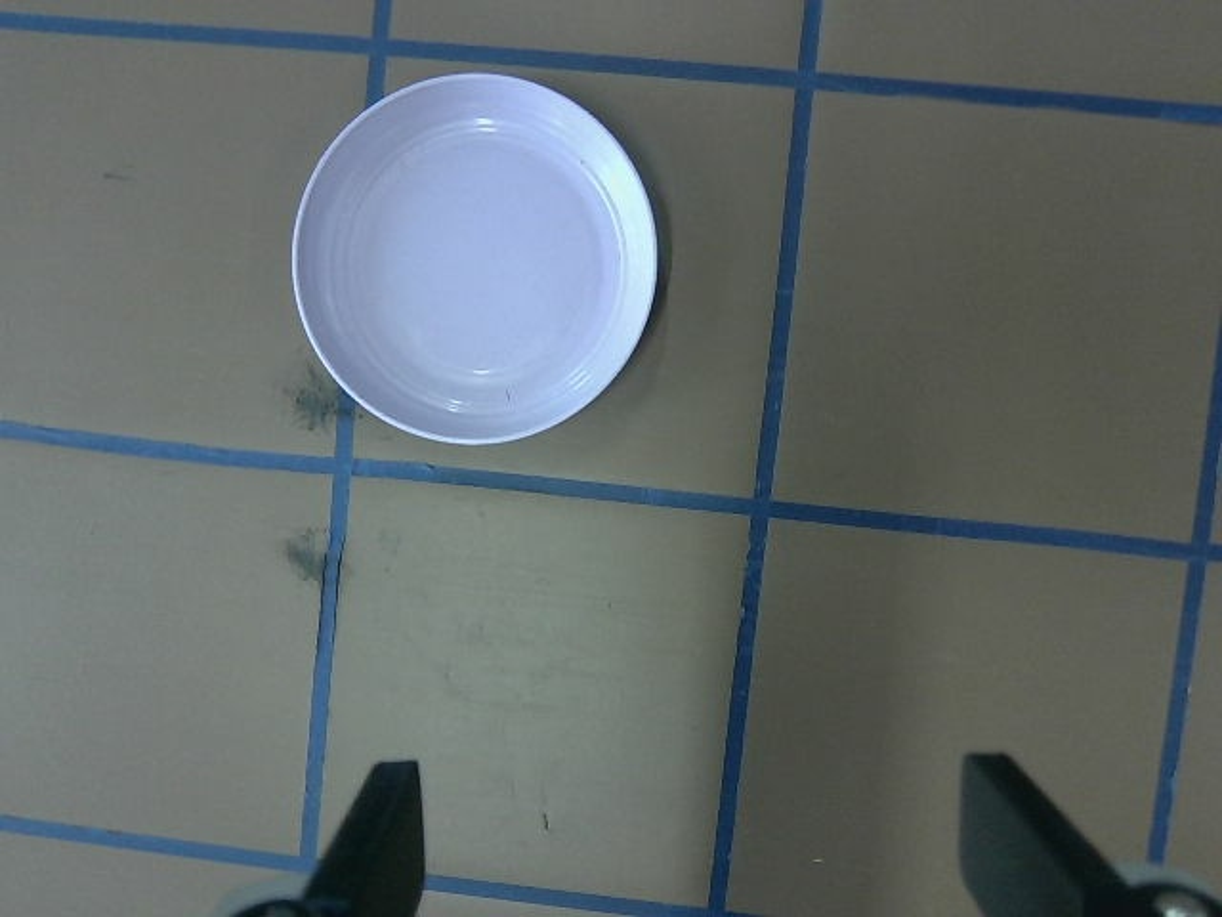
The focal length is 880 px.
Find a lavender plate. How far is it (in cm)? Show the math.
Pixel: (474, 256)
Edge pixels: (474, 73), (474, 444)
Apparent size = 444 - 73 = 371 px
Physical size: about 20.0 cm
Distance = focal length * physical size / apparent size = 880 * 20.0 / 371 = 47.4 cm
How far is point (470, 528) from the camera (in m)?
0.510
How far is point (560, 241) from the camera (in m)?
0.495
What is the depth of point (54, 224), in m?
0.516
